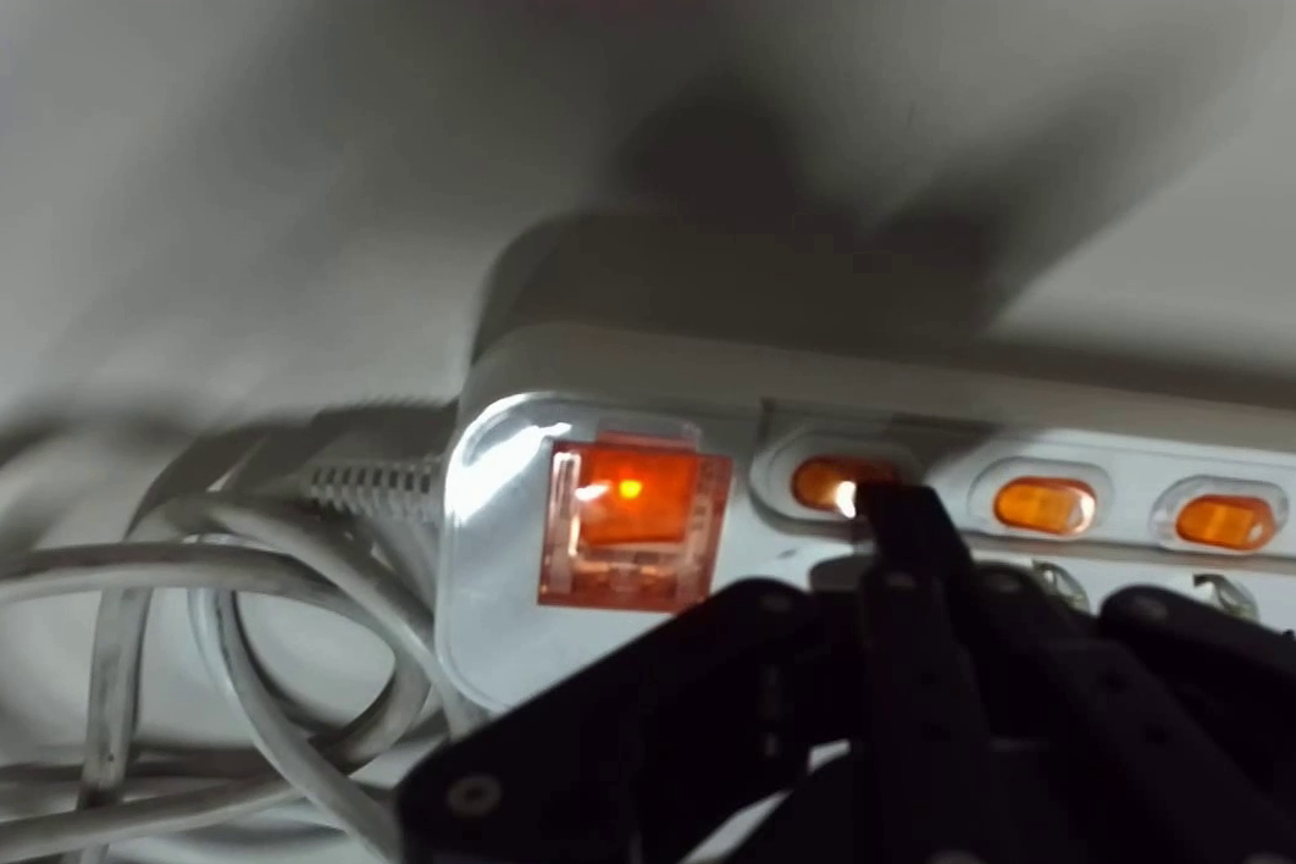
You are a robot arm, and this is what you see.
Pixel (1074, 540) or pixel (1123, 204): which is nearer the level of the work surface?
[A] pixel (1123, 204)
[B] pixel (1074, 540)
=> A
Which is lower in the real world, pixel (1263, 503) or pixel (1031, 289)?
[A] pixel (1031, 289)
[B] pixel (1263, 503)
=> A
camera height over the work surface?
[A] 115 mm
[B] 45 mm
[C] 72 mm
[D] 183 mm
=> D
